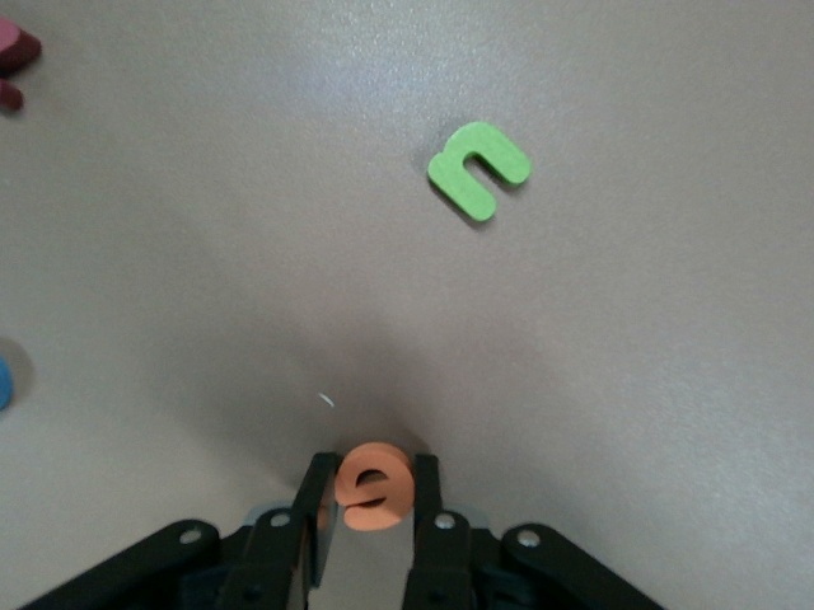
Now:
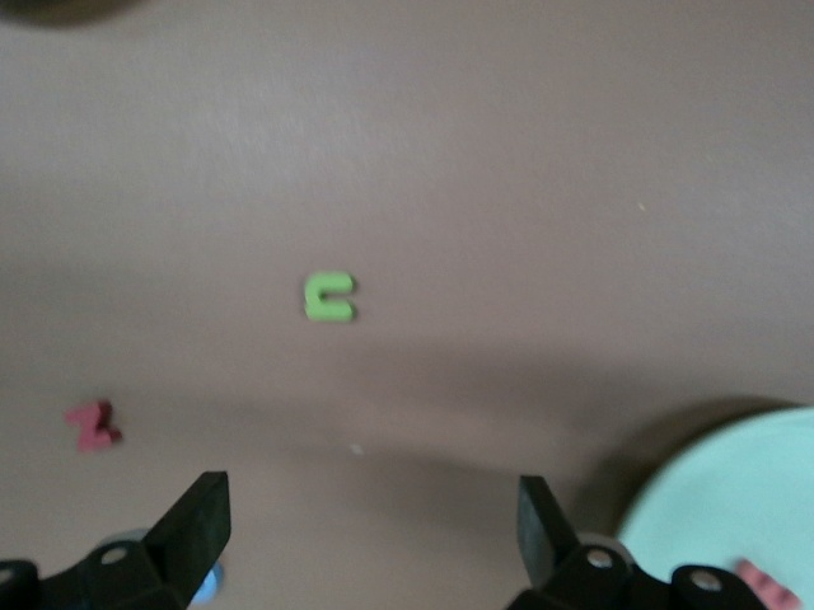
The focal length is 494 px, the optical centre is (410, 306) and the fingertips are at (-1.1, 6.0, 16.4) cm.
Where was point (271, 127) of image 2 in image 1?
out of view
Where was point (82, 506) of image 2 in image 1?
out of view
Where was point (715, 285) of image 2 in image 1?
out of view
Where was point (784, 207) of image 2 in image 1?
out of view
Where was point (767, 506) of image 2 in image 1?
out of view
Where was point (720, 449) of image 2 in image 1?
out of view
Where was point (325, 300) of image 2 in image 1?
[469, 170]
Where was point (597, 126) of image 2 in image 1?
out of view
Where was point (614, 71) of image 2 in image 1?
out of view
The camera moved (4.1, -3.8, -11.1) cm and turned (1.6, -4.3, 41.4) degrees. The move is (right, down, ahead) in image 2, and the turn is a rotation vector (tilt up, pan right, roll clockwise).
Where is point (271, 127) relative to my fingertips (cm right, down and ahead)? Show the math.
Match in image 1: out of view, so can't triangulate
Depth by eye: about 25.0 cm
Right of the camera: about -7.1 cm
Down from the camera: about -9.2 cm
From the fingertips = (right, down, depth) - fingertips = (-7.1, -9.2, 25.0) - (-1.1, 6.0, 16.4) = (-6.0, -15.2, 8.6) cm
Between the fingers? no
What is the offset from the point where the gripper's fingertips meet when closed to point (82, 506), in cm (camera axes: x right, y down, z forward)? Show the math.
Match in image 1: out of view, so can't triangulate
Depth by eye: about 27.7 cm
Right of the camera: about -18.7 cm
Down from the camera: about 11.4 cm
From the fingertips = (right, down, depth) - fingertips = (-18.7, 11.4, 27.7) - (-1.1, 6.0, 16.4) = (-17.6, 5.4, 11.3) cm
Between the fingers? no
